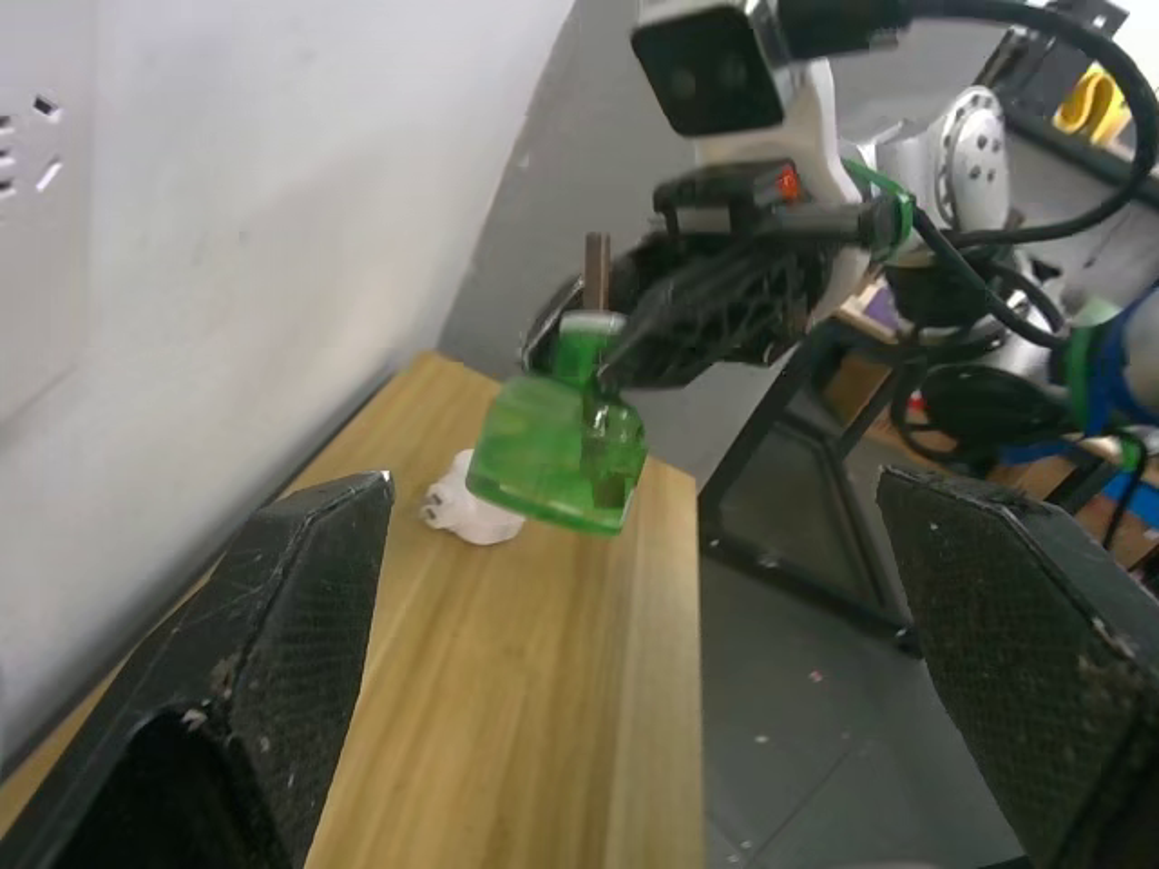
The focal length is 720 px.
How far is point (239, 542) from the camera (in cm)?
7.4
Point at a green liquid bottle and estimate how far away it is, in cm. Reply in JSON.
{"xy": [562, 451], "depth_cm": 20.5}
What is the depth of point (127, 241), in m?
0.238
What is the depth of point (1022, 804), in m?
0.070
